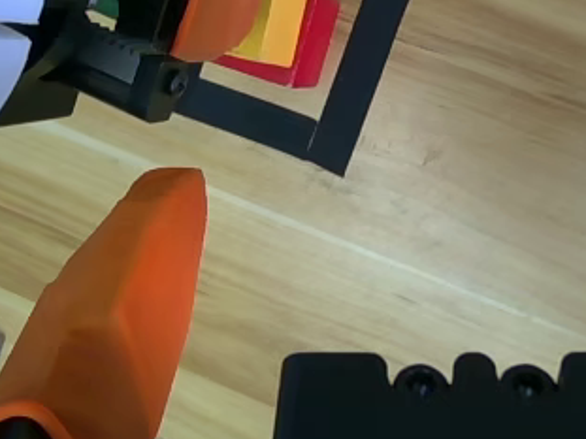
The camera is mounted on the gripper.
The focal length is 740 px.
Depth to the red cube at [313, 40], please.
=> 30.6 centimeters
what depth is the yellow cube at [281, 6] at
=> 26.3 centimeters
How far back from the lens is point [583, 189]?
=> 31.3 centimeters
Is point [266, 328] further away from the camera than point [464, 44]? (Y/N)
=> Y
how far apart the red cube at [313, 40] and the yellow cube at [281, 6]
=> 4.5 centimeters
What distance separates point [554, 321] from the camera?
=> 32.7 centimeters
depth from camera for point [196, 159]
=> 36.1 centimeters
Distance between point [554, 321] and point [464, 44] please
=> 13.1 centimeters
